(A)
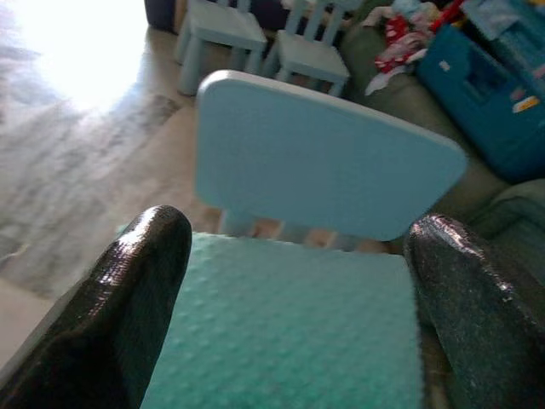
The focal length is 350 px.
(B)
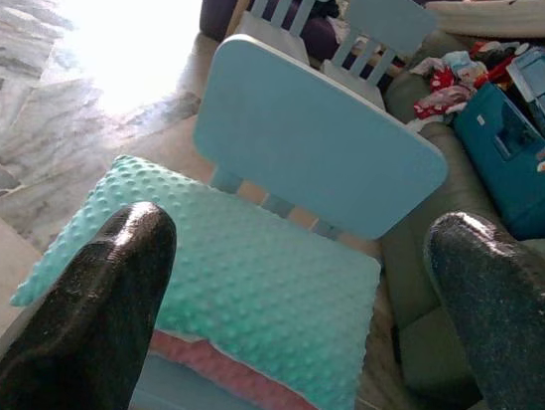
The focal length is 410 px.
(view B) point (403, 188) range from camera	59.7 centimeters.
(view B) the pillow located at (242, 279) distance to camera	49.2 centimeters.
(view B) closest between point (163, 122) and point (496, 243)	Point (496, 243).
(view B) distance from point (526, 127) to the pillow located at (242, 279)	95.1 centimeters.
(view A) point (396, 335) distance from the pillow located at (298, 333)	14.0 centimeters.
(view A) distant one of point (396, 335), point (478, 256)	Point (396, 335).
